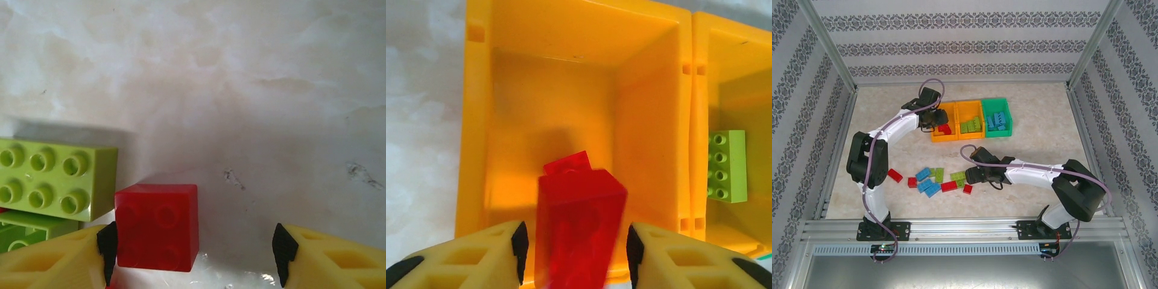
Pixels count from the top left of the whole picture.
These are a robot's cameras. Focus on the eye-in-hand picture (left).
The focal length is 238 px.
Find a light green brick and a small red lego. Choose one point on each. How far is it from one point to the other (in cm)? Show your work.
Light green brick: pixel (58, 177), depth: about 10.5 cm
Small red lego: pixel (158, 226), depth: about 9.3 cm
Difference in the image plane: about 4.9 cm
Depth difference = 10.5 - 9.3 = 1.2 cm
Straight-line distance = sqrt(difference in the image plane^2 + depth difference^2) = sqrt(4.9^2 + 1.2^2) = 5.0 cm
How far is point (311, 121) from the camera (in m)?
0.099
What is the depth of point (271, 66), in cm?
10.2
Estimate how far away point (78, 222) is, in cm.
12.0
